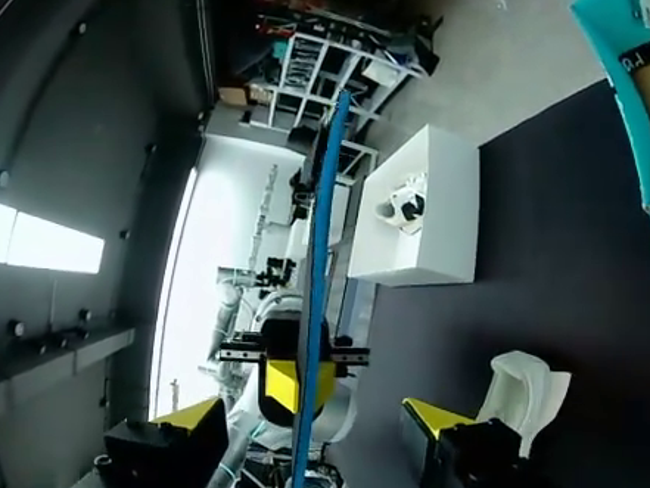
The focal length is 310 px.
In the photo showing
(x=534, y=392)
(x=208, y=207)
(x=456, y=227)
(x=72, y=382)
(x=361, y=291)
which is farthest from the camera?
(x=208, y=207)

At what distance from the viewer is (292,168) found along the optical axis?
16.571ft

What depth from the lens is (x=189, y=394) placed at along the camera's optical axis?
13.805ft

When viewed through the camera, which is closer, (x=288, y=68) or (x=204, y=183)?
(x=288, y=68)

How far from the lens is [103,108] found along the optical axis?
2697 millimetres

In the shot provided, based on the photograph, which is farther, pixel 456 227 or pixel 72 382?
pixel 72 382

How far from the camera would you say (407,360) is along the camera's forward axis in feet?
2.336

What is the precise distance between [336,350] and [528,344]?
32.7 cm

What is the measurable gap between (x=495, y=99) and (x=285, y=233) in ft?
10.461

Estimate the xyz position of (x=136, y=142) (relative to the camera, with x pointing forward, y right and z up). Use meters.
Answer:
(3.828, -2.751, 1.620)

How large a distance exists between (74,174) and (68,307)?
1579 millimetres

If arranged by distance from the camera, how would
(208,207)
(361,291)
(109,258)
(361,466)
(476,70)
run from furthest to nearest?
(208,207), (109,258), (476,70), (361,291), (361,466)

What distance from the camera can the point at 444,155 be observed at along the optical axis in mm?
577

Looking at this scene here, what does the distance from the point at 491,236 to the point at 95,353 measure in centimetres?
407.0

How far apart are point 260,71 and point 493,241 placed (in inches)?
147.30

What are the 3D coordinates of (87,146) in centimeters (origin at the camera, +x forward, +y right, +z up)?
(264.6, -265.0, 123.3)

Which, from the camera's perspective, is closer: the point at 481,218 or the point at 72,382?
the point at 481,218

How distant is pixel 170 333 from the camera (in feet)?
14.216

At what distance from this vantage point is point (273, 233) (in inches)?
168.21

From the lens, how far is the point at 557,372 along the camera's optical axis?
293 mm

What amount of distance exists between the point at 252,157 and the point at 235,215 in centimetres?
106.2

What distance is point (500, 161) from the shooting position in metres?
0.544

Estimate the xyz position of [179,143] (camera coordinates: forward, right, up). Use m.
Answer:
(4.663, -2.426, 1.777)
